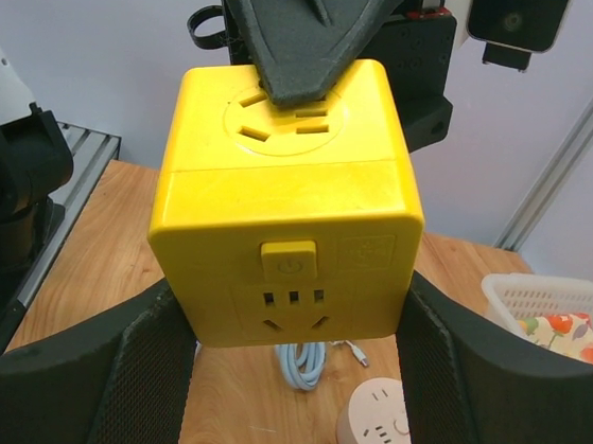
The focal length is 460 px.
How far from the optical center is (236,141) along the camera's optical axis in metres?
0.11

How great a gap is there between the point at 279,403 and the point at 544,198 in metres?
0.64

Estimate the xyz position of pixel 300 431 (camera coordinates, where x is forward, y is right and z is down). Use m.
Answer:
(0.396, 0.004, 0.181)

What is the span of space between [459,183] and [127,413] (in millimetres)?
781

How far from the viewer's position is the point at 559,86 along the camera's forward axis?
2.321 ft

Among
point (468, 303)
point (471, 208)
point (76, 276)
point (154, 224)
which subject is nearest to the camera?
point (154, 224)

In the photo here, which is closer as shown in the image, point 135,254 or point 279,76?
point 279,76

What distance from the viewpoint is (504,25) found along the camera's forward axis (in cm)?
21.0

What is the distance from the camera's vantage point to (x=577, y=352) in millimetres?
540

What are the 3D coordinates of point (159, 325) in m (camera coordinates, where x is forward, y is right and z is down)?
(0.107, -0.031, 0.024)

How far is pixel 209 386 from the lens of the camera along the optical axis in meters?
0.41

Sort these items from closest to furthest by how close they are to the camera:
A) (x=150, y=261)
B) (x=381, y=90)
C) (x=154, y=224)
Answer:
(x=154, y=224), (x=381, y=90), (x=150, y=261)

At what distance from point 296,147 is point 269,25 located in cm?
4.2

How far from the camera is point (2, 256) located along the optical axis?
40.4 cm

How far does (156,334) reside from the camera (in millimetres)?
105

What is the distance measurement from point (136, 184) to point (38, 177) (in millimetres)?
249

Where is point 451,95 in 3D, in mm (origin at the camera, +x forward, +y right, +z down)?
(700, 244, -198)

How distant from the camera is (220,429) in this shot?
0.38 metres

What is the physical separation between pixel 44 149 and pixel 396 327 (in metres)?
0.36

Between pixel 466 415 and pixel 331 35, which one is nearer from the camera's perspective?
pixel 466 415

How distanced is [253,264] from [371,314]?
1.44 inches

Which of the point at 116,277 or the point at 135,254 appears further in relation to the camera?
the point at 135,254

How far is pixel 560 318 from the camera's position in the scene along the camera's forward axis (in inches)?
21.64
